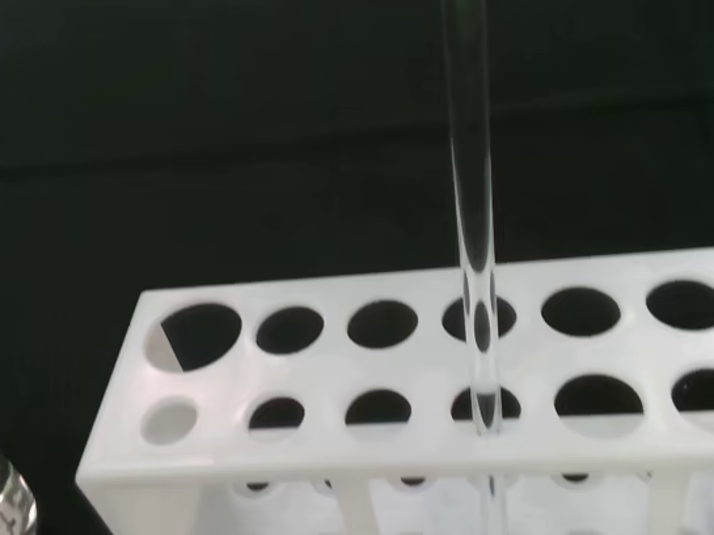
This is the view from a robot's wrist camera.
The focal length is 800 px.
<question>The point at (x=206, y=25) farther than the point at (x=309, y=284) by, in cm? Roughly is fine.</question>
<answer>34</answer>
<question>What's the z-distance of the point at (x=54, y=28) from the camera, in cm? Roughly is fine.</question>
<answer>64</answer>
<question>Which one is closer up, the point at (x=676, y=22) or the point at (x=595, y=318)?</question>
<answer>point at (x=595, y=318)</answer>
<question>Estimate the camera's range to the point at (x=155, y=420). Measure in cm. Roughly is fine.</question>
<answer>23</answer>
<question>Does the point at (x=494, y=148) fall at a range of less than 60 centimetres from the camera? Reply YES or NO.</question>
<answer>YES</answer>
